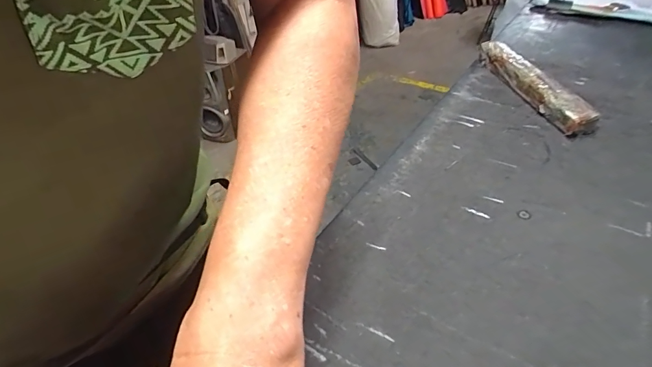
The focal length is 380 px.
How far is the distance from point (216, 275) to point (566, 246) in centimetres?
32.9

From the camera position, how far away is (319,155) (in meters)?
0.23

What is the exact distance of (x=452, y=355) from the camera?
0.28m

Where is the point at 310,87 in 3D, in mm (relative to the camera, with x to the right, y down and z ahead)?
(-9, -58, 233)

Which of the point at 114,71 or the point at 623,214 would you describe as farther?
the point at 623,214

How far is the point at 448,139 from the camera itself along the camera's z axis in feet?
1.59

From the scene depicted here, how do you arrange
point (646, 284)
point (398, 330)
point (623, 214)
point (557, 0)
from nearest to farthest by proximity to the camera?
point (398, 330) < point (646, 284) < point (623, 214) < point (557, 0)

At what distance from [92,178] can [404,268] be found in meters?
0.26

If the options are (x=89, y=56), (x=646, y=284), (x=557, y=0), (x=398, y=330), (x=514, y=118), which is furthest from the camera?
(x=557, y=0)

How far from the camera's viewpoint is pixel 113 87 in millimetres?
225

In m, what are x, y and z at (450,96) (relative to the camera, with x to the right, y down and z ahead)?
(0.196, -0.136, 0.600)

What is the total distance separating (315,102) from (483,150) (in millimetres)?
323

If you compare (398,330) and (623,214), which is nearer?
(398,330)

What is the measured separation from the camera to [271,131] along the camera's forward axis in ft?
0.73

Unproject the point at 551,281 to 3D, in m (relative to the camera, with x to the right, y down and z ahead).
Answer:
(0.195, 0.084, 0.330)

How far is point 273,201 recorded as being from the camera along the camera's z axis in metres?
0.20

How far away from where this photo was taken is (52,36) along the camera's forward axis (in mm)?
186

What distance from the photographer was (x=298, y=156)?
0.719 feet

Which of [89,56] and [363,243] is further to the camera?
[363,243]

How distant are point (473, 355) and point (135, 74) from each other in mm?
296

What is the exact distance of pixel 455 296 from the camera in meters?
0.32

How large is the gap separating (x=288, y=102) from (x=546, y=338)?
0.847 feet

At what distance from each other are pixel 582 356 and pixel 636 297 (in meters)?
0.09
